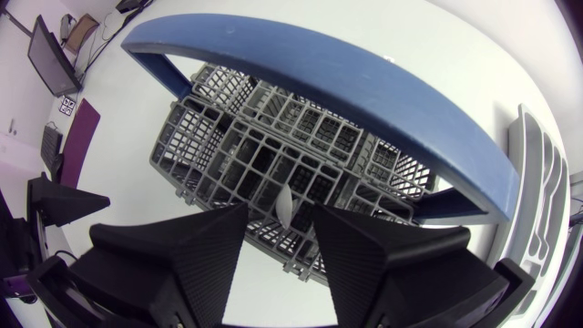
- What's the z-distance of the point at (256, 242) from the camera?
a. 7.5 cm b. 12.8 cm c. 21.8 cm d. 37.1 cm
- b
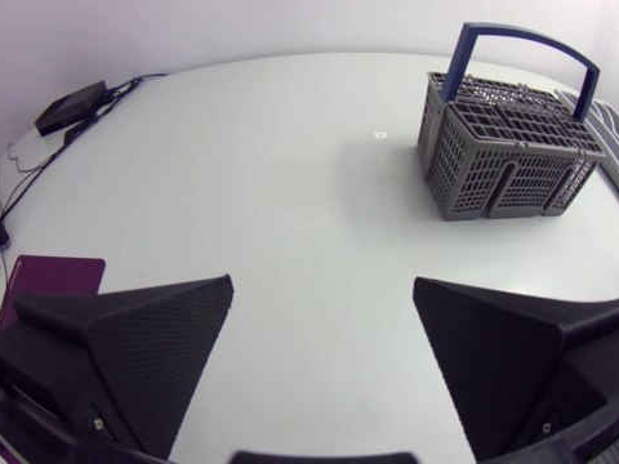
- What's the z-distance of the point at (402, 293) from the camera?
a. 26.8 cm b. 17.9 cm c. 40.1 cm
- a
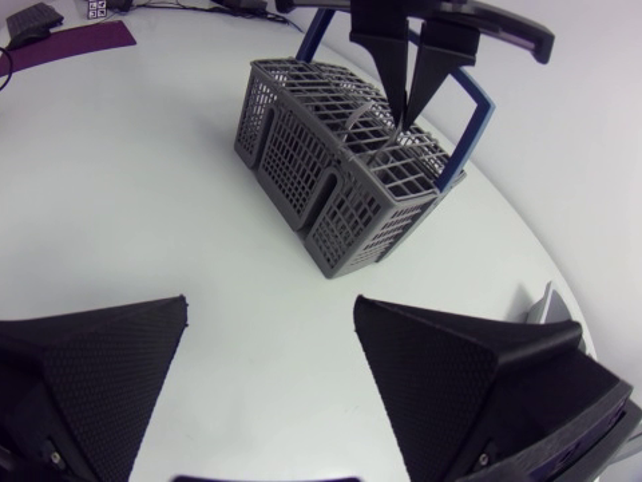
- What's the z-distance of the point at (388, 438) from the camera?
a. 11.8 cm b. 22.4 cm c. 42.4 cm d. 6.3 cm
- b
